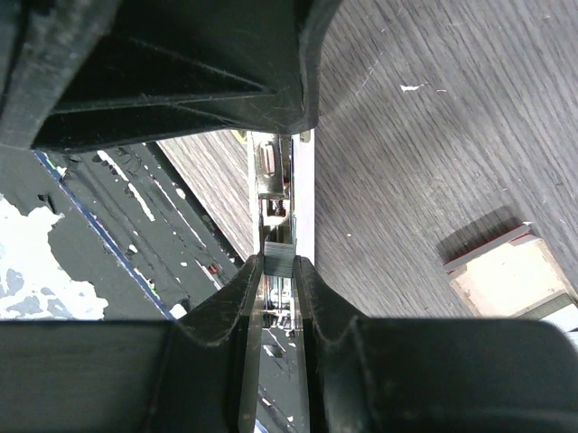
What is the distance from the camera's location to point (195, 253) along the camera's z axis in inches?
7.89

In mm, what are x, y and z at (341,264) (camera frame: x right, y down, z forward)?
(30, 23, 182)

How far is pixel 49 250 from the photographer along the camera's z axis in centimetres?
22.1

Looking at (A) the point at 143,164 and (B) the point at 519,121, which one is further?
(A) the point at 143,164

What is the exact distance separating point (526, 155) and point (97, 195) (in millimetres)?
215

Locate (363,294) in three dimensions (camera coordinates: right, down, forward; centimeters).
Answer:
(4.2, 3.9, 18.5)

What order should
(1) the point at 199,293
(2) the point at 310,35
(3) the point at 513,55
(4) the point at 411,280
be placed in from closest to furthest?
(2) the point at 310,35
(3) the point at 513,55
(4) the point at 411,280
(1) the point at 199,293

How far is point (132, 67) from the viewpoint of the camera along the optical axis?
6.0 centimetres

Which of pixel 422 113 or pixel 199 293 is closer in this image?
pixel 422 113

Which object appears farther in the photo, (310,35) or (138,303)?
(138,303)

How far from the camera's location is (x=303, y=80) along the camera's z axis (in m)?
0.080

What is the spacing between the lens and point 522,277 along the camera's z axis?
16.3 cm

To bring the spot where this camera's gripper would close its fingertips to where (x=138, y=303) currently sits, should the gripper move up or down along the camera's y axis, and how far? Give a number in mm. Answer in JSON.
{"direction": "down", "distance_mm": 34}

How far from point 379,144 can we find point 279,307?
0.274 ft

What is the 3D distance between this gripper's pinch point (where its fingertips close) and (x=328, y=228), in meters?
0.040

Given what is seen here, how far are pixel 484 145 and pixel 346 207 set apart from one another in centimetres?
6.4

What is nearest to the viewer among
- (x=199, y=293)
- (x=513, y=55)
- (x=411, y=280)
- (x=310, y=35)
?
(x=310, y=35)

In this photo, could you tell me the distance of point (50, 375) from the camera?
31mm

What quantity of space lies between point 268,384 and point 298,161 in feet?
0.482

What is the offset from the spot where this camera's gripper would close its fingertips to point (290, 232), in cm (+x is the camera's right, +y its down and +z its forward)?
(0.5, -1.3, -0.2)

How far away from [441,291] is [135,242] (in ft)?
0.555

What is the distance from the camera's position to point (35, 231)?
0.218 metres

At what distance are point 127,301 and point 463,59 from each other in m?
0.220

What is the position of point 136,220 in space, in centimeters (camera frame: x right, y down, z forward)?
(-8.4, 0.0, 20.1)

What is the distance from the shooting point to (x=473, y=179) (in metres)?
0.154

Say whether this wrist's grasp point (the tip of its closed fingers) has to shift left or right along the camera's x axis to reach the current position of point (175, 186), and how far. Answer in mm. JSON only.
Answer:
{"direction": "left", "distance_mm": 56}

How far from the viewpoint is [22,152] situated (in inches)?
7.90
